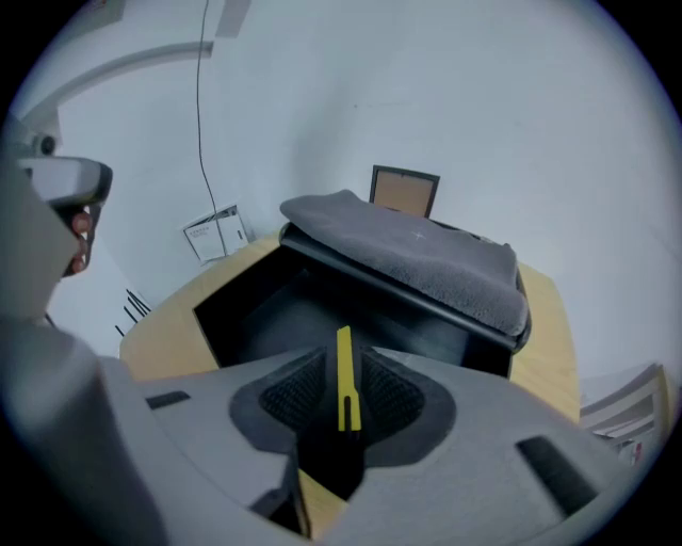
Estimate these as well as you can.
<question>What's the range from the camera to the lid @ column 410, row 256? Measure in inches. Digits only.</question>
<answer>4.8</answer>
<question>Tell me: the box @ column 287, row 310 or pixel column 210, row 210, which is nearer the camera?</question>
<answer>box @ column 287, row 310</answer>
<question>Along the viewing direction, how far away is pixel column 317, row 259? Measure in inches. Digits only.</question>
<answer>6.1</answer>
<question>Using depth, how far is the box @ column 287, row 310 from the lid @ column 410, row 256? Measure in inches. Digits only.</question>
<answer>5.8</answer>
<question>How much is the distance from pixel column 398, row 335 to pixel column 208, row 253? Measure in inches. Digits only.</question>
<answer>35.3</answer>
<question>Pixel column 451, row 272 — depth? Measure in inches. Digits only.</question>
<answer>4.1</answer>
